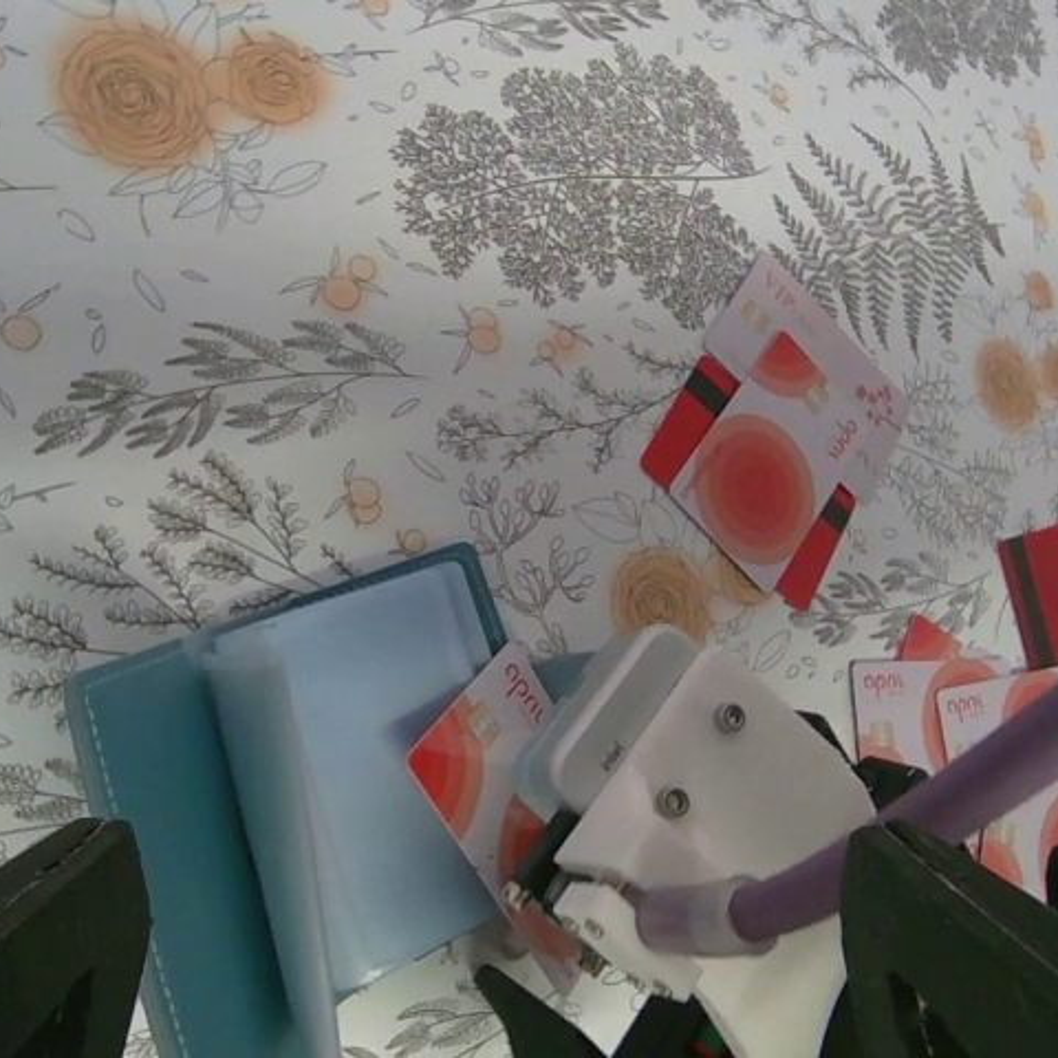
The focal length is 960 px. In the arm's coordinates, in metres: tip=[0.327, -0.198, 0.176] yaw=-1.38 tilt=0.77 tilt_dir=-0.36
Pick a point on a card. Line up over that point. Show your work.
Card: at (466, 750)
Spot straight below the gripper: (207, 782)
Error right in the picture ≈ 0.065 m
Error up in the picture ≈ 0.007 m
Picture right, in the arm's axes = (cos(yaw), sin(yaw)) = (cos(-1.38), sin(-1.38)) = (0.190, -0.982)
Picture up, in the arm's axes = (-sin(yaw), cos(yaw)) = (0.982, 0.190)
Move = error right × picture right + error up × picture up = 0.065 × (0.190, -0.982) + 0.007 × (0.982, 0.190) = (0.019, -0.062) m
New position = tip + move = (0.327, -0.198) + (0.019, -0.062) = (0.346, -0.260) m
Length of the move = √(0.019² + (-0.062)²) = 0.065 m
Lined up to begin with (within 0.02 m)? 0.065 ≥ 0.02, so no
